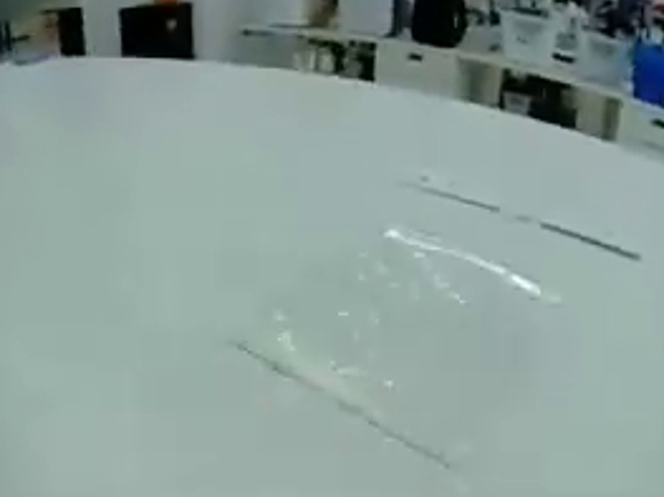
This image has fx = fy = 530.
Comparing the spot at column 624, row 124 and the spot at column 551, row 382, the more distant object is the spot at column 624, row 124.
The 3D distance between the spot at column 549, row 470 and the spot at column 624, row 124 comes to 93.4 inches.
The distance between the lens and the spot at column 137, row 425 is 10.1 inches.
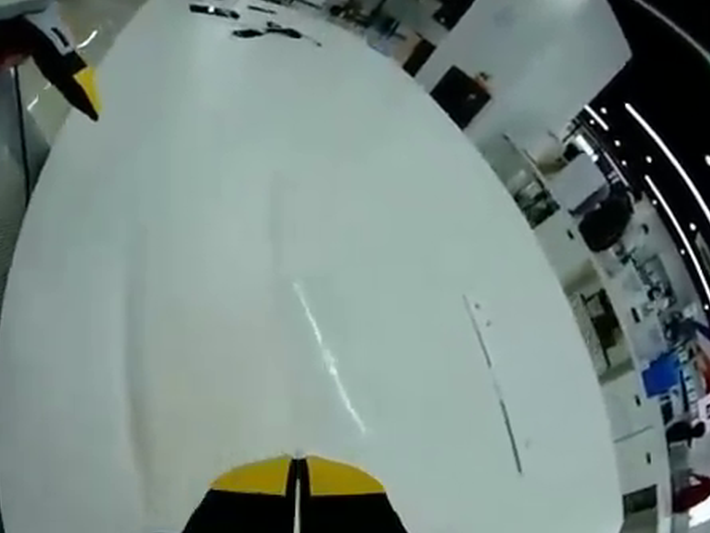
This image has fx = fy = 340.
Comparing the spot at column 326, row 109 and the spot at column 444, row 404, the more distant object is the spot at column 326, row 109.
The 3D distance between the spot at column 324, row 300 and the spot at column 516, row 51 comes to 113.8 inches.
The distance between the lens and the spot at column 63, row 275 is 8.0 inches.
